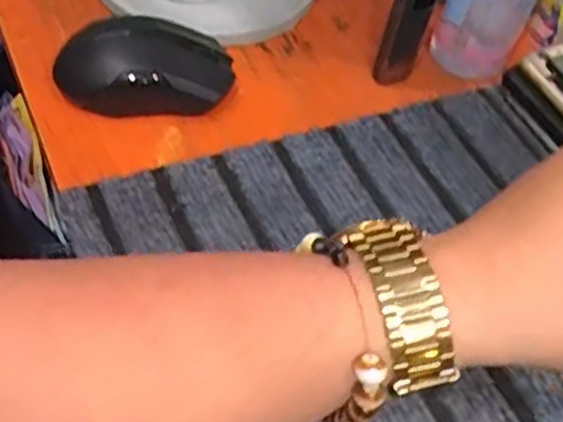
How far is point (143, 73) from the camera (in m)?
0.398
